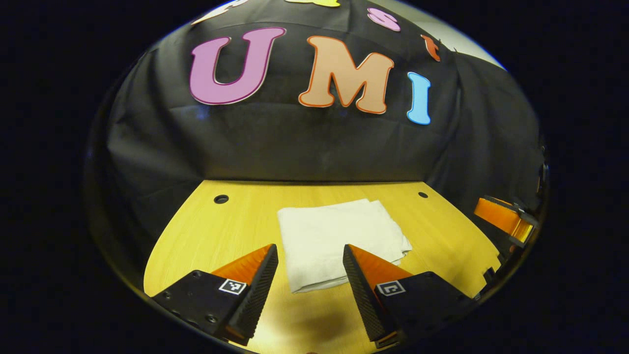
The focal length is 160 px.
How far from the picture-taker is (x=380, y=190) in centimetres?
60.5

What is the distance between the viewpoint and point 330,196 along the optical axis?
0.55 meters

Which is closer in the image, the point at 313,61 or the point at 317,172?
the point at 313,61

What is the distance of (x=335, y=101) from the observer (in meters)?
0.43

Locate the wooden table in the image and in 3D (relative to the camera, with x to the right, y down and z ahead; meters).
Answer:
(206, 236), at (-0.279, 0.166, 0.314)

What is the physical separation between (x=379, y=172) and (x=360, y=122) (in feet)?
0.83

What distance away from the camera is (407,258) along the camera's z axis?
0.29 meters

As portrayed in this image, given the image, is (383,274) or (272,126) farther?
(272,126)

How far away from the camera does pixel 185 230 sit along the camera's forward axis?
30.7 centimetres

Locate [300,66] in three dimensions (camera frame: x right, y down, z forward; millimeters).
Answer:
(-38, -373, 341)

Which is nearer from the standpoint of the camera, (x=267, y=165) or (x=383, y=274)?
(x=383, y=274)

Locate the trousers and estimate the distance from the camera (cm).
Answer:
(339, 241), 34.1 cm

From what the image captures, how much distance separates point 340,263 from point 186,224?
42.9 centimetres

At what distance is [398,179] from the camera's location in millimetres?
650

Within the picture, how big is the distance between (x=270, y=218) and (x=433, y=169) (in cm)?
80.4

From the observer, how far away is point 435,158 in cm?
61.2

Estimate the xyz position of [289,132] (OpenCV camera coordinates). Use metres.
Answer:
(-0.077, -0.167, 0.471)

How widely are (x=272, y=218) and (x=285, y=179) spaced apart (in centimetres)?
19.9

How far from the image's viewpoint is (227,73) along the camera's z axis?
308mm
